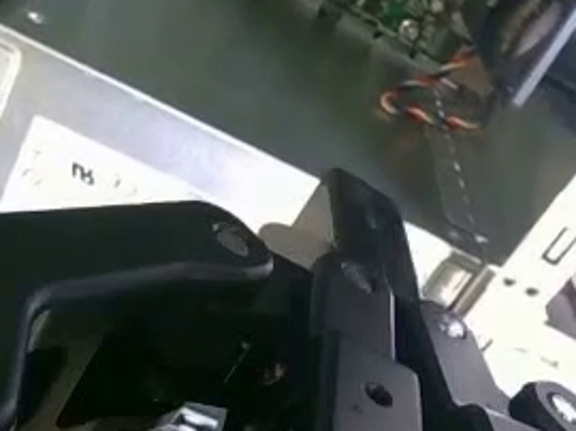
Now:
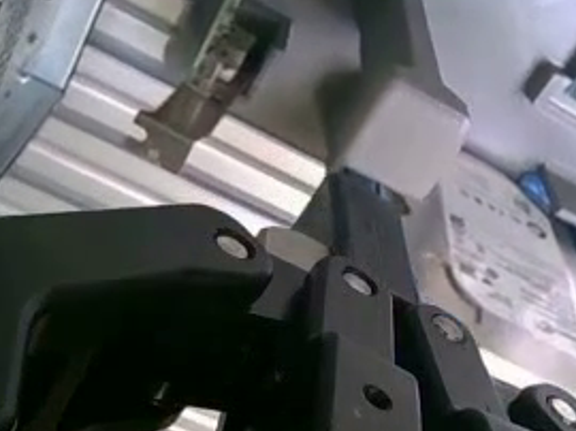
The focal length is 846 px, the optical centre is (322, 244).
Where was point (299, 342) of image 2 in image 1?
on the gripper
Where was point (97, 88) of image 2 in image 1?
hidden
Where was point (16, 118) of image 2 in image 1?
hidden
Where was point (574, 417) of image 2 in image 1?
on the gripper
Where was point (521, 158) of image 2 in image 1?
out of view
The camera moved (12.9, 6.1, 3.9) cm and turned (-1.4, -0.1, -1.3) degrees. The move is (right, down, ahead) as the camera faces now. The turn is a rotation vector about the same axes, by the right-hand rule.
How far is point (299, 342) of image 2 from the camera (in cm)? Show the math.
In image 1: it moves with the camera, so can't triangulate
Depth by eye ≈ 10.6 cm
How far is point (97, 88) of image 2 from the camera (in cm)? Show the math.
In image 1: hidden, so can't triangulate
Depth by eye ≈ 37.4 cm
